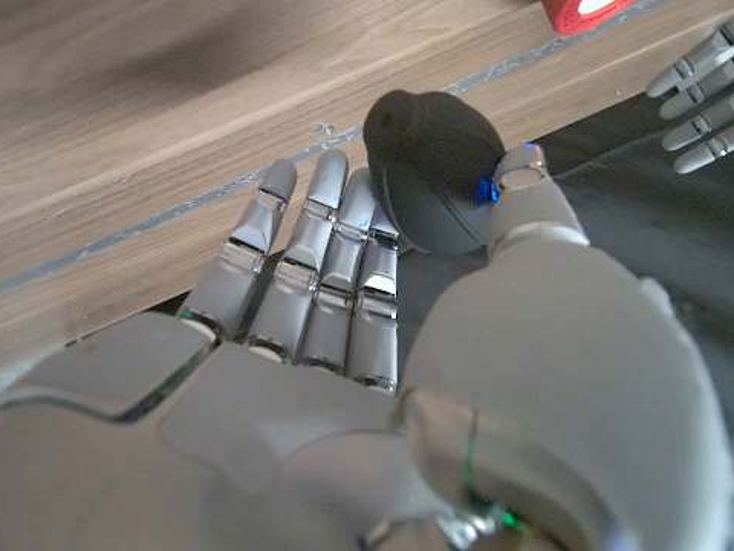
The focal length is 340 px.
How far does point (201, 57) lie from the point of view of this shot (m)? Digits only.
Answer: 0.194
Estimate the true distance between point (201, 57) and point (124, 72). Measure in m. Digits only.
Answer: 0.041
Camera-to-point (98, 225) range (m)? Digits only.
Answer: 0.290
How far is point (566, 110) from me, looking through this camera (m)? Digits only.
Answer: 0.562
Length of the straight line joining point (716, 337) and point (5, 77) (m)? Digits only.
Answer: 0.889
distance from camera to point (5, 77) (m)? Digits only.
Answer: 0.156
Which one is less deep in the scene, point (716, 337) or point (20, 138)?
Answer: point (20, 138)
